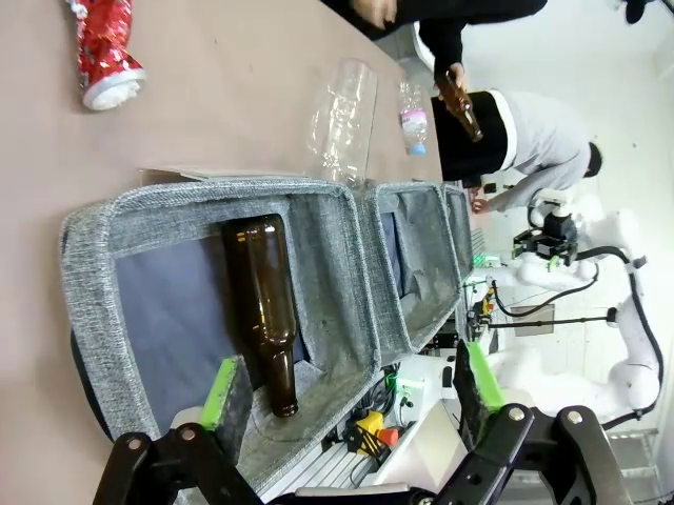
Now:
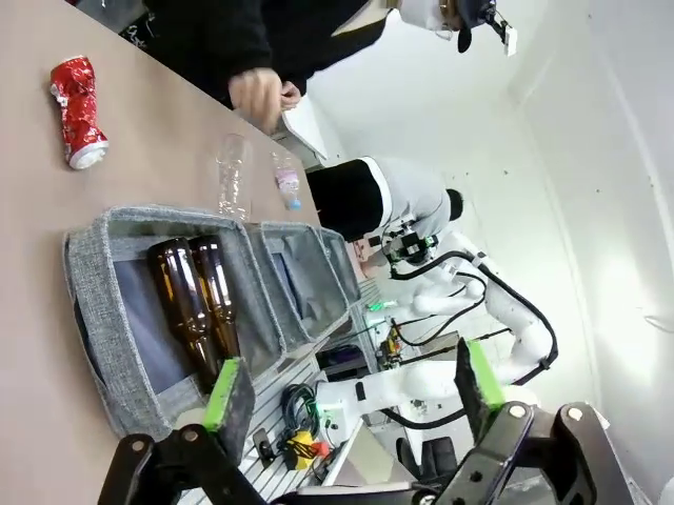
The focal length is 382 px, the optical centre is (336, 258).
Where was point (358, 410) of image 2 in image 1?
[439, 393]
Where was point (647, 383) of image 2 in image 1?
out of view
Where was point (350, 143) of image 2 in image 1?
[477, 79]
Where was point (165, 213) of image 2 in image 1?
[228, 189]
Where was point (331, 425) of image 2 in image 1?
[406, 403]
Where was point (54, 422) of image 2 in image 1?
[48, 480]
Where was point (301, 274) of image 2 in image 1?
[413, 240]
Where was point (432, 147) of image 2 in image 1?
[563, 101]
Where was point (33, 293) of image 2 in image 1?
[14, 313]
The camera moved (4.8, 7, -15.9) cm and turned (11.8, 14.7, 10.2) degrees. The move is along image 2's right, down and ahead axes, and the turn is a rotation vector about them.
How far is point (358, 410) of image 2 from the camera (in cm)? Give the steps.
In image 1: (439, 393)
Lens distortion: too large to triangulate
Estimated depth ≈ 106.0 cm
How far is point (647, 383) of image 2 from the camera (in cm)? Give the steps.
In image 1: out of view, so can't triangulate
Estimated depth ≈ 203.8 cm
